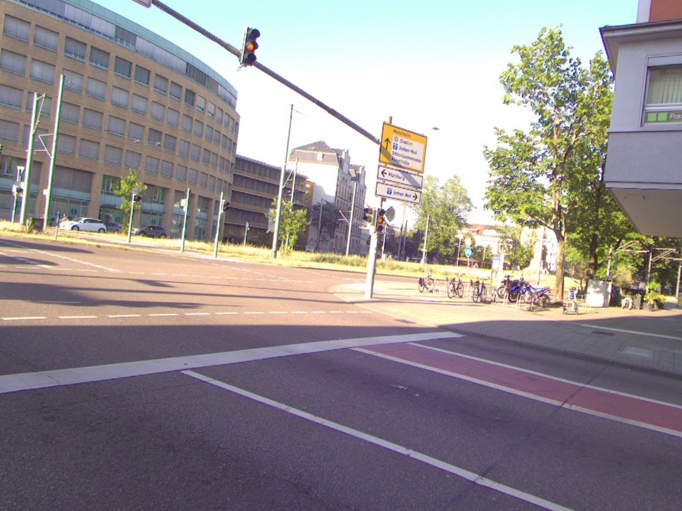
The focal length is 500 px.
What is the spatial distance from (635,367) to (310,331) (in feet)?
22.2

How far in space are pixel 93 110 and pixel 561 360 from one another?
214 ft

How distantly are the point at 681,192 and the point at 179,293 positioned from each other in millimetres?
12910

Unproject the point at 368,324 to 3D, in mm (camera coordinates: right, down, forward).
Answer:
(651, 1535, 11470)

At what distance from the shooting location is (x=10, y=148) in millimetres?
57149

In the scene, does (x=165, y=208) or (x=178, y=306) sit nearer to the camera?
(x=178, y=306)

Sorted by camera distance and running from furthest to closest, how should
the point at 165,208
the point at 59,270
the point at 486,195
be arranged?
the point at 165,208, the point at 486,195, the point at 59,270

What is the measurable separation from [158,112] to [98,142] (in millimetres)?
9617

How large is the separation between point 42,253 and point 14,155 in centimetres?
4766

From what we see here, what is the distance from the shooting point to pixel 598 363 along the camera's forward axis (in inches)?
402

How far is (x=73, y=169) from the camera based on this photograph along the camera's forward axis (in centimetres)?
6200

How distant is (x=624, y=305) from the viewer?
32153 millimetres

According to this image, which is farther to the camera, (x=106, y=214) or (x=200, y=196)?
(x=200, y=196)

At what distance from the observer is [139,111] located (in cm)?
6754

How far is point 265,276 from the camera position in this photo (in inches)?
838

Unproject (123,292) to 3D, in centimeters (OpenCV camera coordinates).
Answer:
(-461, 77, 1116)

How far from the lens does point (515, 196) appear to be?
26118mm

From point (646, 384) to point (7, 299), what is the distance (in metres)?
11.0

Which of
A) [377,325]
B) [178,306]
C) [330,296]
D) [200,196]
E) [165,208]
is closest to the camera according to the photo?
[178,306]

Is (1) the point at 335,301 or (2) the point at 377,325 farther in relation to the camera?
(1) the point at 335,301

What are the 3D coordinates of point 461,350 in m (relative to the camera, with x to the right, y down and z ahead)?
(2.37, 1.80, 9.52)

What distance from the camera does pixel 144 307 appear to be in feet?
31.4

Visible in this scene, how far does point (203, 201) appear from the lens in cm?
8178
